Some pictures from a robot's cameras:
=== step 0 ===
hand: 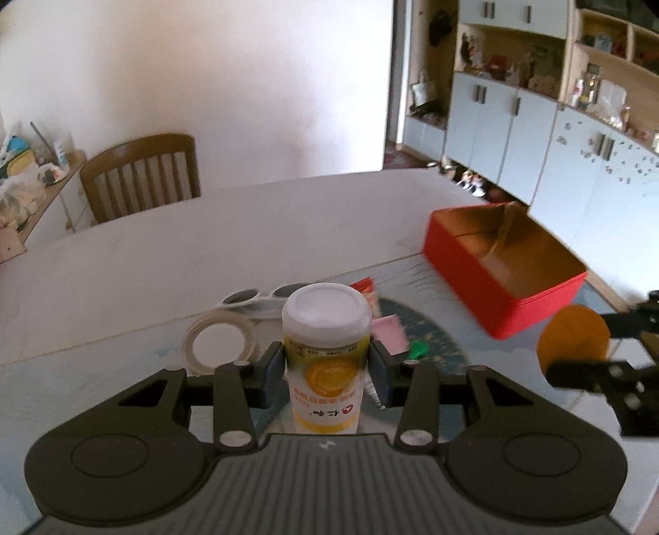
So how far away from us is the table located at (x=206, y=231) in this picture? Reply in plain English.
Along the camera's viewing axis, the table located at (x=206, y=231) is 0.46 m out.
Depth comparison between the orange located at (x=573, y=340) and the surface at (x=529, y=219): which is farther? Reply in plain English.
Between the orange located at (x=573, y=340) and the surface at (x=529, y=219), the one lying at greater depth is the surface at (x=529, y=219).
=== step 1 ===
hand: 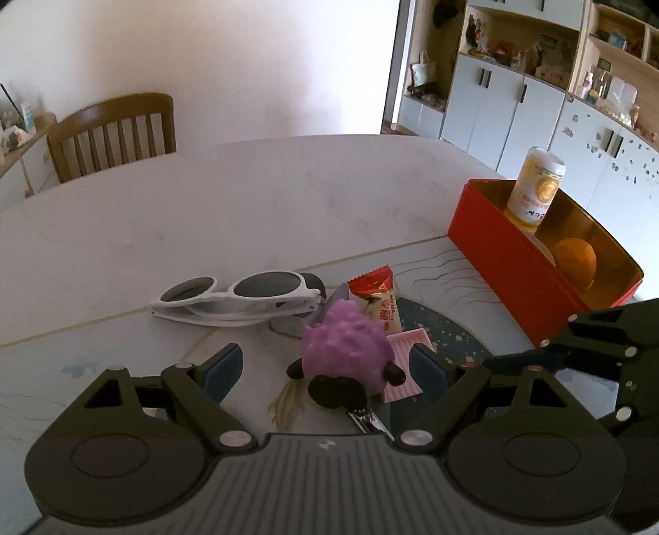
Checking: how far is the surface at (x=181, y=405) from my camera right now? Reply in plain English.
Relative to the camera, the surface at (x=181, y=405) sits at a depth of 0.07 m.
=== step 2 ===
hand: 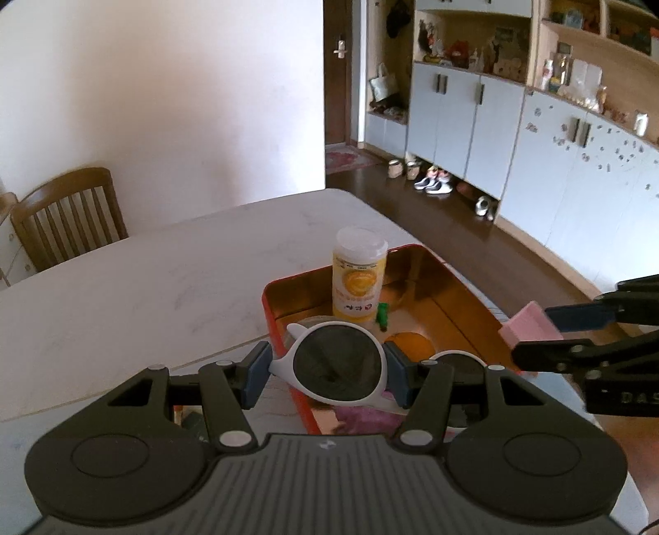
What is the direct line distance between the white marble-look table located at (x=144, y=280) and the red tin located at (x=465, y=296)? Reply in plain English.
The red tin located at (x=465, y=296) lies at a distance from the white marble-look table located at (x=144, y=280) of about 0.41 m.
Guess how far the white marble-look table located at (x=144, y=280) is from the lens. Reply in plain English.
The scene depth at the white marble-look table located at (x=144, y=280) is 0.38 m.
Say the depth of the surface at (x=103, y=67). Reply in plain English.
The surface at (x=103, y=67) appears at a camera distance of 0.63 m.
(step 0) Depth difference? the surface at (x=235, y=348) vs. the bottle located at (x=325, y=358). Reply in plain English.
Behind the bottle located at (x=325, y=358), at a greater camera distance, sits the surface at (x=235, y=348), by 0.17 m.
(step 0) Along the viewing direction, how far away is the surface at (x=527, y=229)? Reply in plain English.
The surface at (x=527, y=229) lies at roughly 0.42 m from the camera.
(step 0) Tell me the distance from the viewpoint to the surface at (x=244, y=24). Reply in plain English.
Looking through the camera, the surface at (x=244, y=24) is about 0.80 m away.
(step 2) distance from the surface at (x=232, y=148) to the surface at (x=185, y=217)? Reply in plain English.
The surface at (x=232, y=148) and the surface at (x=185, y=217) are 0.33 m apart.
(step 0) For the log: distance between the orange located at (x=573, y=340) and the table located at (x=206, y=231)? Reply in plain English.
The distance of the orange located at (x=573, y=340) from the table located at (x=206, y=231) is about 0.48 m.
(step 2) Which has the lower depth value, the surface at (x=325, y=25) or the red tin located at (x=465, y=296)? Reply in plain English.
Looking at the surface at (x=325, y=25) and the red tin located at (x=465, y=296), what sits nearer the lens is the red tin located at (x=465, y=296).
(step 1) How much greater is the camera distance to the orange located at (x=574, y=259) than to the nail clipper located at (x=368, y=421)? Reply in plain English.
The distance from the camera to the orange located at (x=574, y=259) minus the distance to the nail clipper located at (x=368, y=421) comes out to 0.06 m.
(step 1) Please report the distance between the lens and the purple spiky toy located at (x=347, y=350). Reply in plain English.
Looking through the camera, the purple spiky toy located at (x=347, y=350) is about 0.15 m away.
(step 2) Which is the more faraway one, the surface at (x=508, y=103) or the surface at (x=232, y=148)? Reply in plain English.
Between the surface at (x=508, y=103) and the surface at (x=232, y=148), the more distant from the lens is the surface at (x=508, y=103).
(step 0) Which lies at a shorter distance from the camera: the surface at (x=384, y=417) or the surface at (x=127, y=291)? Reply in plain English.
Between the surface at (x=384, y=417) and the surface at (x=127, y=291), the one that comes first in depth is the surface at (x=384, y=417).
